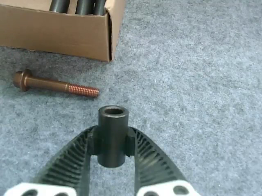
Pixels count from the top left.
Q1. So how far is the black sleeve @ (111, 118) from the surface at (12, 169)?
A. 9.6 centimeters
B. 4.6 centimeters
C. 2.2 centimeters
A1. A

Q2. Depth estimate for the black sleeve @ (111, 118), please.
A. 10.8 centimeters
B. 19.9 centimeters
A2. A

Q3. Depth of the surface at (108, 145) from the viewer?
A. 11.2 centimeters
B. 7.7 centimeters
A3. A

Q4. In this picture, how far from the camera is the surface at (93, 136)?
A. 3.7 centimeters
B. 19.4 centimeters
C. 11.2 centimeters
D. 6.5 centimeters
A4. C

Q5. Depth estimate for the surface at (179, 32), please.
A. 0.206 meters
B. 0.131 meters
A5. A

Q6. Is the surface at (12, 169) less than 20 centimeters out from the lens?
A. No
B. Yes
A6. B

